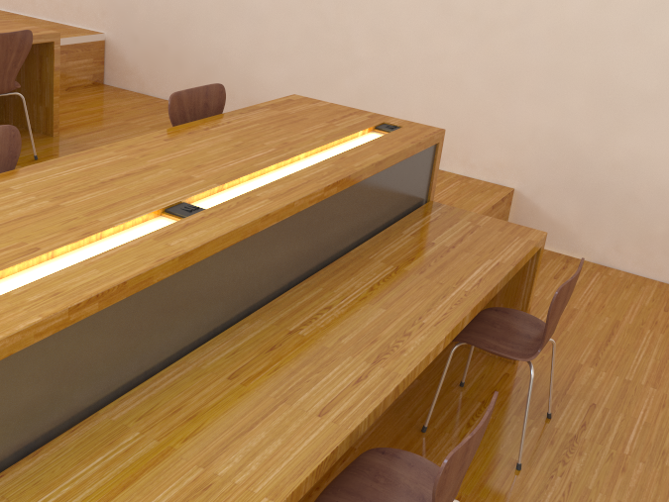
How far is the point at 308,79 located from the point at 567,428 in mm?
3019

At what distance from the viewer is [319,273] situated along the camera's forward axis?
2979 millimetres

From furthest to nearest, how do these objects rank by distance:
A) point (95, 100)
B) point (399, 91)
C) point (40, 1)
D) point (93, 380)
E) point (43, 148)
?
point (40, 1) > point (95, 100) > point (399, 91) > point (43, 148) > point (93, 380)

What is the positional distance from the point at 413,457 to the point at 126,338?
0.86m

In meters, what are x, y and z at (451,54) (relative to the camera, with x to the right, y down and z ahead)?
(0.68, -1.15, 5.14)

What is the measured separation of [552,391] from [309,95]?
2.75 metres

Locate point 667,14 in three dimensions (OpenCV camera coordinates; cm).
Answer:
(171, -122, 455)

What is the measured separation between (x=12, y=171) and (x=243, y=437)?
1.17 m

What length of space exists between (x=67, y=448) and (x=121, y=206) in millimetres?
774

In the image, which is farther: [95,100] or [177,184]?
[95,100]

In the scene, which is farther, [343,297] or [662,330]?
[662,330]

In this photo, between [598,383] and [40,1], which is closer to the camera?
[598,383]

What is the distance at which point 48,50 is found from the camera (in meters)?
4.87

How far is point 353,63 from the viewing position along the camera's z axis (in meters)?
5.45

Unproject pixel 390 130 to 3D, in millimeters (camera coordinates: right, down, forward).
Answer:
(236, -507, 3679)

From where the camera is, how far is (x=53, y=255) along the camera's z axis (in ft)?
7.02

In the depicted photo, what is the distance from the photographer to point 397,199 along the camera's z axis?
11.6ft

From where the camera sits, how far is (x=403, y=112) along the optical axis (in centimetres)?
538

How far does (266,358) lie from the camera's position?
7.89 ft

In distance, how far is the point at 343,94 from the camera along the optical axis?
554 cm

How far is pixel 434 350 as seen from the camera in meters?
2.60

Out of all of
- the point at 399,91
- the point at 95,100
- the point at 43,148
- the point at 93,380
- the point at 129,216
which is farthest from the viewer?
the point at 95,100

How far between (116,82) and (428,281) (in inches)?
161
